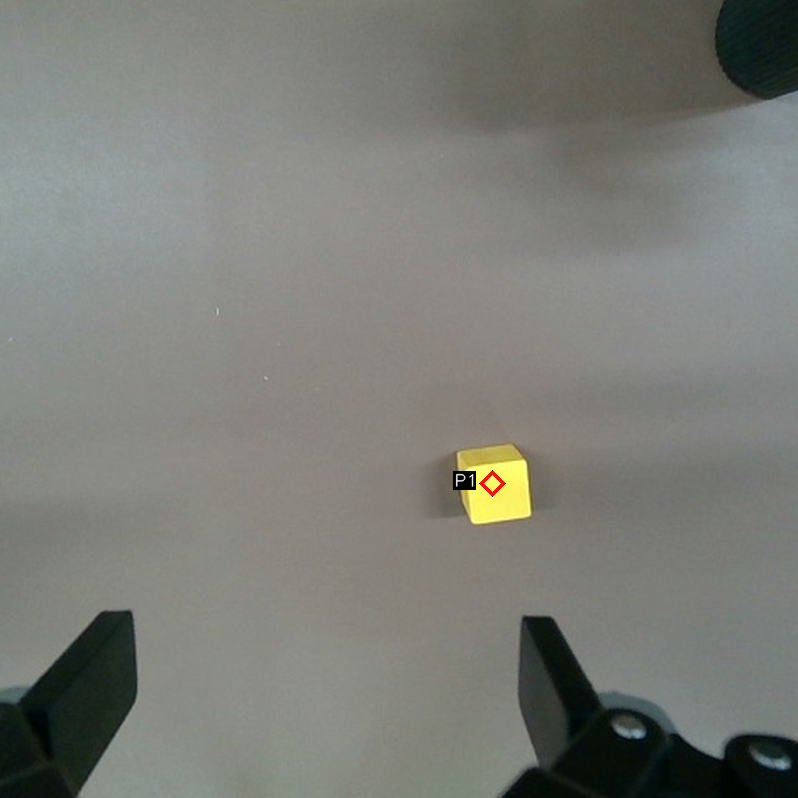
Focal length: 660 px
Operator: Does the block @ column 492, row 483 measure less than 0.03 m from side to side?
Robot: no
